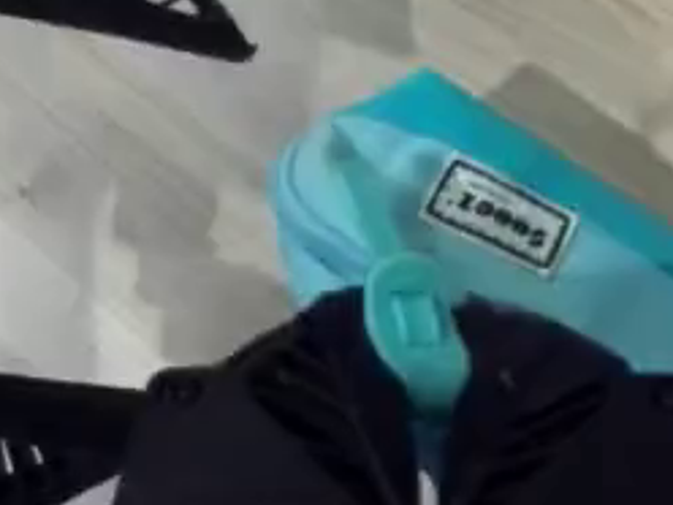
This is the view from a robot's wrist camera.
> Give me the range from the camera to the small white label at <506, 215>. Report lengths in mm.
226 mm
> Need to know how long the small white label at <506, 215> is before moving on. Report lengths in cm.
3.4 cm
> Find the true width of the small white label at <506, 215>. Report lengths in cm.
1.6 cm
